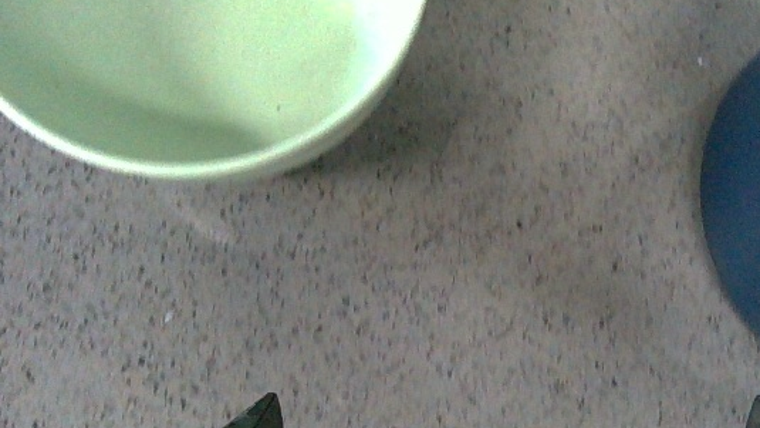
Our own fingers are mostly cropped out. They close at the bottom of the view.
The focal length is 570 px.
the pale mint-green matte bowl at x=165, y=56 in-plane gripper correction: 0.12 m to the left, 0.04 m up
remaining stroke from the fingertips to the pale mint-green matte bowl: 0.15 m
